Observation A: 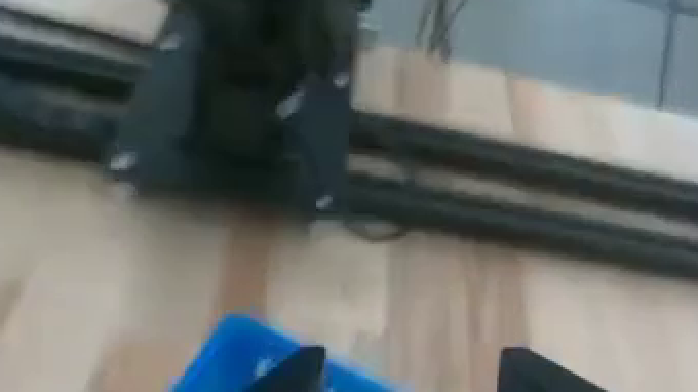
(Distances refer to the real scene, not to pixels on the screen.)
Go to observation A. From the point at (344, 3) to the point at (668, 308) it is 25.4 cm.
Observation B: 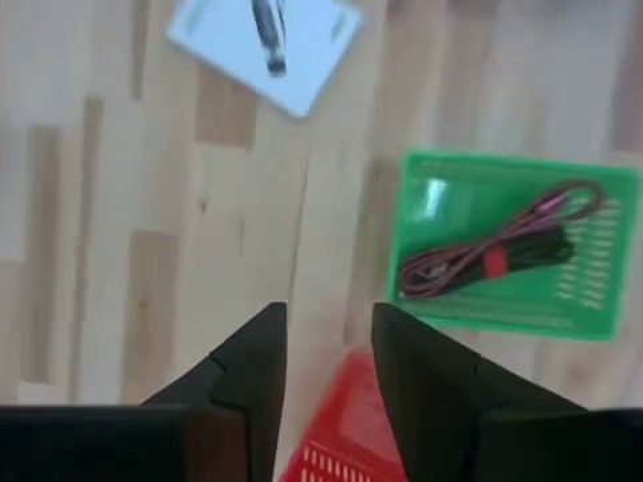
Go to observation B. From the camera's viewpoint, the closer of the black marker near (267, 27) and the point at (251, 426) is the point at (251, 426).
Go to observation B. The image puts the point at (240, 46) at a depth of 31.4 cm.
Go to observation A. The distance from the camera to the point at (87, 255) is 32.0 cm.
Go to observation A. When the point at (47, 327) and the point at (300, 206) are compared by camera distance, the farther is the point at (300, 206).
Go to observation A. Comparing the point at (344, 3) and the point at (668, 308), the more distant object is the point at (668, 308).
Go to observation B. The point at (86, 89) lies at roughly 32.7 cm from the camera.
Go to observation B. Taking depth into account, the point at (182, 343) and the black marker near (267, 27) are 25.4 cm apart.
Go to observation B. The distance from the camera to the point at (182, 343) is 35.0 cm.
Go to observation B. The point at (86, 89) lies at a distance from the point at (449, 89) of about 28.1 cm.
